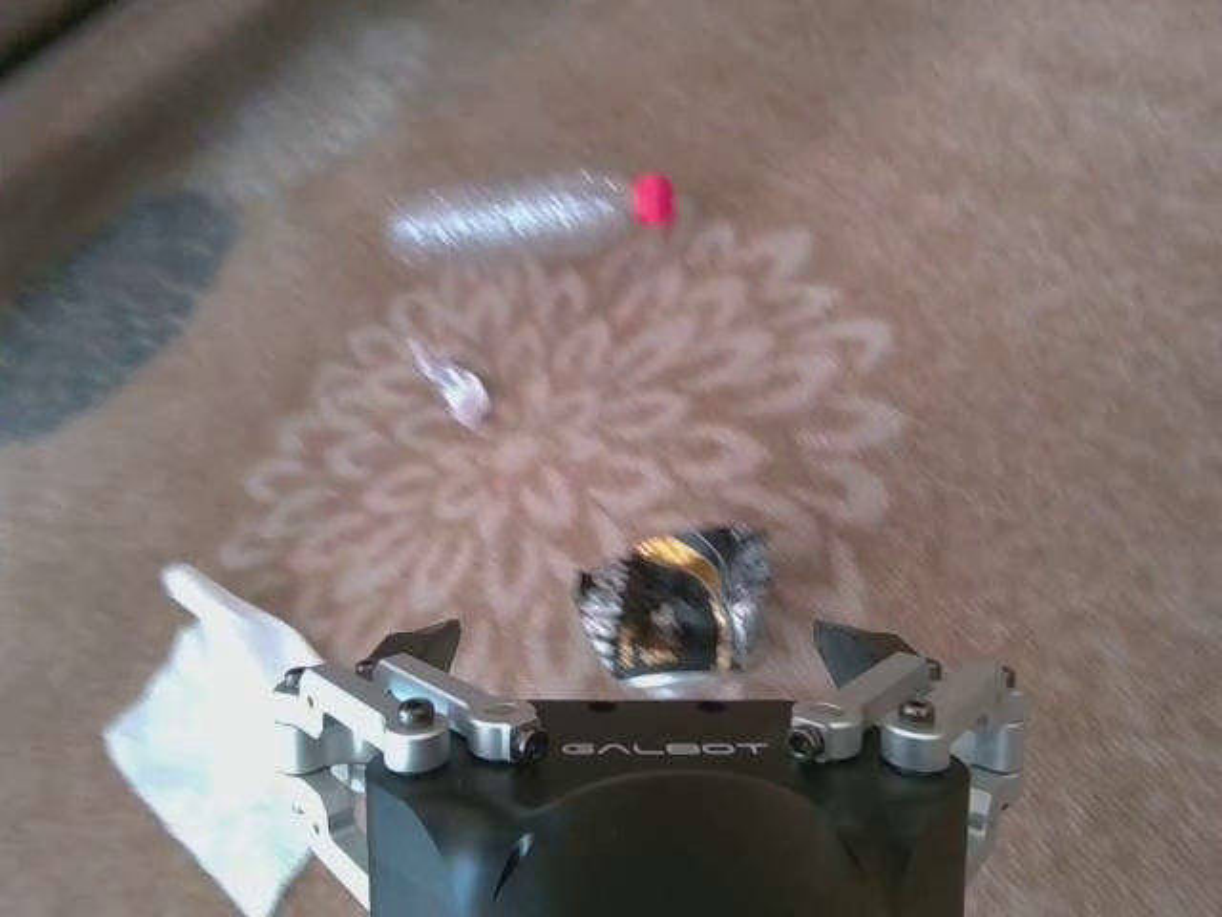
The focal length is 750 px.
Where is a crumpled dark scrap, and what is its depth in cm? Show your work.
Location: (678, 598)
Edge pixels: (583, 625), (767, 589)
Size in pixels = sqrt((767 - 583)^2 + (625 - 589)^2) = 187 px
True size ≈ 8.5 cm
Distance = focal length * true size / size in pixels = 750 * 8.5 / 187 = 34.1 cm
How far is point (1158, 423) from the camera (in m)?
0.336
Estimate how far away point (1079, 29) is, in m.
0.484
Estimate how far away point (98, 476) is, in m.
0.632
